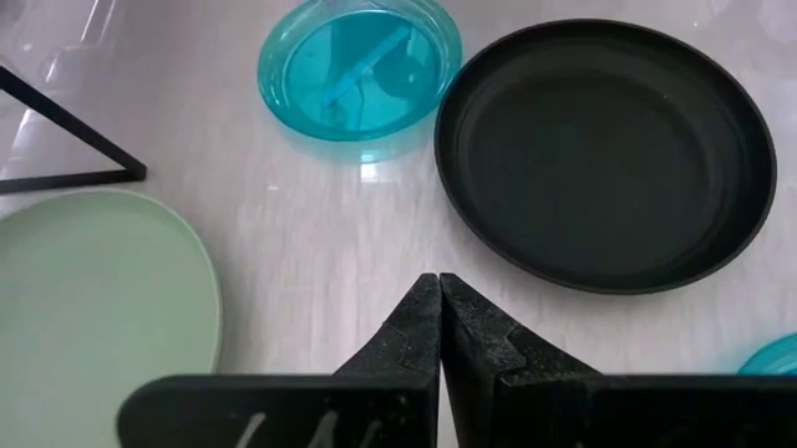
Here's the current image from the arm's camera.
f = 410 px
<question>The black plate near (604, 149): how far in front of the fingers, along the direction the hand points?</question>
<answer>Still 17.0 centimetres.</answer>
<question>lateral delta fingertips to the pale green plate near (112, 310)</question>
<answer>That's 19.5 centimetres to the left.</answer>
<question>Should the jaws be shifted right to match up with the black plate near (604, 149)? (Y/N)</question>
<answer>Y.</answer>
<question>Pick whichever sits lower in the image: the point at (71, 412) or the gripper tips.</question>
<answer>In the image, the point at (71, 412) appears lower than the gripper tips.</answer>
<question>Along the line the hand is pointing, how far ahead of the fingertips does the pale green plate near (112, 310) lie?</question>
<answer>That'd be 12.5 centimetres.</answer>
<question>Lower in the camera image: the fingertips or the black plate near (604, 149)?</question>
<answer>In the camera image, the fingertips appear lower than the black plate near (604, 149).</answer>
